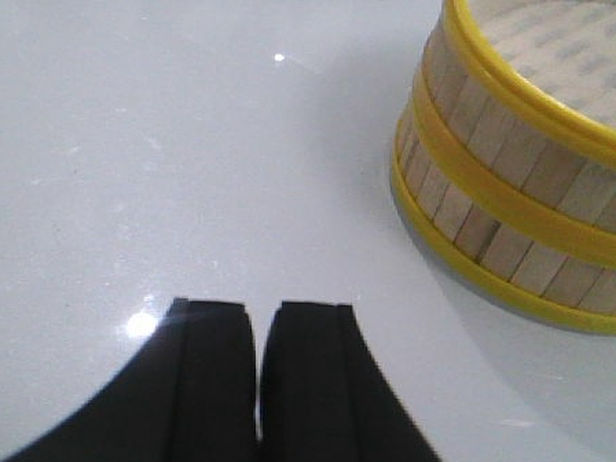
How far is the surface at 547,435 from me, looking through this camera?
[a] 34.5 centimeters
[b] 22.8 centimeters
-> a
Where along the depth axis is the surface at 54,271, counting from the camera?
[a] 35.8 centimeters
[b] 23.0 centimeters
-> a
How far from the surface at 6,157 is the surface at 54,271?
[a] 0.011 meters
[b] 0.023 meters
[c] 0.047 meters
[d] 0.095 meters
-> d
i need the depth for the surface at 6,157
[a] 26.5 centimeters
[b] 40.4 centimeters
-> b
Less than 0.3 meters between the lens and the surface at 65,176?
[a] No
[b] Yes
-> a
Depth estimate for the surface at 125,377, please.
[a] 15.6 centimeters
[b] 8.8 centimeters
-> b
